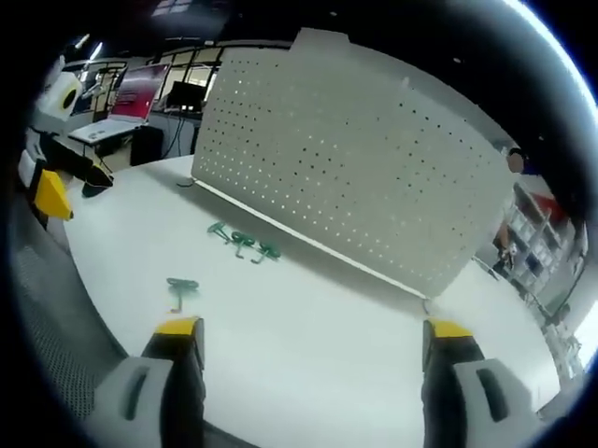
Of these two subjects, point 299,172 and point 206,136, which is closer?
point 299,172

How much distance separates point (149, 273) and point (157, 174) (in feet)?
1.252

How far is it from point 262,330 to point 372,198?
28.8 cm

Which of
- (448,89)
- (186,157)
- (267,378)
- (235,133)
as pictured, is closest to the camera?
(267,378)

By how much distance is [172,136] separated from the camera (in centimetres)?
173.0

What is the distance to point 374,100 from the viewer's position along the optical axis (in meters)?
0.282

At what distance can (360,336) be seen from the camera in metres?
0.258

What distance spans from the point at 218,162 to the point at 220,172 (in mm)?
25

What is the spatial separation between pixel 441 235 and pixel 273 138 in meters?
0.392

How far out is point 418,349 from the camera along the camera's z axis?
0.260 m

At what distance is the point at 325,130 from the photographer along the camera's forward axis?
32.9 cm

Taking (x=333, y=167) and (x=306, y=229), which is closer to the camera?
(x=333, y=167)

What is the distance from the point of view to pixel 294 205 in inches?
15.96

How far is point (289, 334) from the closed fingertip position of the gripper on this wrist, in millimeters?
132

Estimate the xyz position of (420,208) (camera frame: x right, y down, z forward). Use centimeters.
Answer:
(20.8, -3.9, 33.2)

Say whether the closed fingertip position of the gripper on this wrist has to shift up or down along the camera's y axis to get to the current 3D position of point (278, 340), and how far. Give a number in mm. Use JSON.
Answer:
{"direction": "down", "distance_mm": 81}

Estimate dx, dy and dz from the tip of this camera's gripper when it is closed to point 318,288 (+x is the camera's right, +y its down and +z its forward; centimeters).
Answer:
(0.1, 4.4, 19.0)

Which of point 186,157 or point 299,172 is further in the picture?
point 186,157

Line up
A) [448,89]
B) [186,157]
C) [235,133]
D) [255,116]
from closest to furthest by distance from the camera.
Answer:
[448,89], [255,116], [235,133], [186,157]

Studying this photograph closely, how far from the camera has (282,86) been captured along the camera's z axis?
12.33 inches

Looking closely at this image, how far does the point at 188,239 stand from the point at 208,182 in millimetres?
217

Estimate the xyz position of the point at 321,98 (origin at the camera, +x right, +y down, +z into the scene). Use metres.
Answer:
(0.020, -0.241, 0.306)

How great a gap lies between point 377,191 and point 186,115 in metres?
2.604

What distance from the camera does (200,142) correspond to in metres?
0.413

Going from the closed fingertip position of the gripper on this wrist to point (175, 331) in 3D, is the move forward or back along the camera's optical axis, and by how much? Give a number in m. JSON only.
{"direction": "back", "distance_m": 0.055}

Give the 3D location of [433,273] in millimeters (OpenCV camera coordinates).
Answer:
(271, 97, 371)

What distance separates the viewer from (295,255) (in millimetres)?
373
